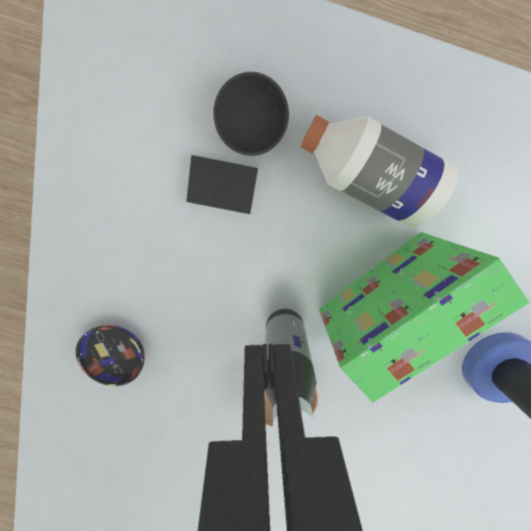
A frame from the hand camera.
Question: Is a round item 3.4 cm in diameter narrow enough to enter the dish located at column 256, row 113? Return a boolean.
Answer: True

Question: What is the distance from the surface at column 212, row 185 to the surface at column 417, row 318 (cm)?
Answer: 22.5 cm.

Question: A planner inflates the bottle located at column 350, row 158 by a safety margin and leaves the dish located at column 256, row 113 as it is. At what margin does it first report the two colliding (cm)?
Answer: 1.8 cm.

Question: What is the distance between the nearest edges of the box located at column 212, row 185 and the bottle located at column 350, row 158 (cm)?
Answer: 4.8 cm.

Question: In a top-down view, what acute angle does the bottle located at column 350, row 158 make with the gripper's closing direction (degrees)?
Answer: 26°.

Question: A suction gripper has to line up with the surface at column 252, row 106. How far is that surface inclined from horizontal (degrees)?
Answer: 0°.

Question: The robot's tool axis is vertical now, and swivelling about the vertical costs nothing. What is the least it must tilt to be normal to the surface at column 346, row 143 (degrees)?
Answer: 37°.

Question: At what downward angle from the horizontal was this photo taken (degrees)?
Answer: 74°.

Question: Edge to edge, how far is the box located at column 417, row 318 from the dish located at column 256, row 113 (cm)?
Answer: 17.1 cm.

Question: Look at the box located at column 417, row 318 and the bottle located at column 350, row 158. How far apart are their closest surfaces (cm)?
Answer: 2.6 cm.

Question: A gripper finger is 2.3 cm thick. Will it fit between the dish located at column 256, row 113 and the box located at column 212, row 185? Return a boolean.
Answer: False

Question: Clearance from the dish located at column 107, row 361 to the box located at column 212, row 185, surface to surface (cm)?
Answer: 17.3 cm.

